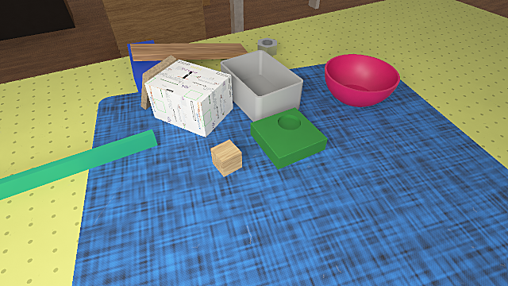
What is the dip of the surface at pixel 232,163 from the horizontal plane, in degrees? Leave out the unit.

90

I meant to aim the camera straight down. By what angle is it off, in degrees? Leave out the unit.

45

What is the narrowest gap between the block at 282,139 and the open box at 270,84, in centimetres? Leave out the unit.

1.0

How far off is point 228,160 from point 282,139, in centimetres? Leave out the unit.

7.8

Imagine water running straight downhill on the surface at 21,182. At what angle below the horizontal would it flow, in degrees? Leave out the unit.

89

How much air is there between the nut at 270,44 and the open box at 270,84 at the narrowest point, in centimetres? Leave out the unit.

7.0

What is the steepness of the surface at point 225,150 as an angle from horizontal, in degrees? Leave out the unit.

0

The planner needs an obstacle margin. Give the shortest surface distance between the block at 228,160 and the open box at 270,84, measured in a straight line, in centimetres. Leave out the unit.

7.1

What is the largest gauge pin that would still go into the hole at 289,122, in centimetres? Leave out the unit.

3.2

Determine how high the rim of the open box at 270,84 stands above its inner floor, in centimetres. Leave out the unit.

4.6

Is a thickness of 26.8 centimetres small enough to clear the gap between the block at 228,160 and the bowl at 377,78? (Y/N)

N

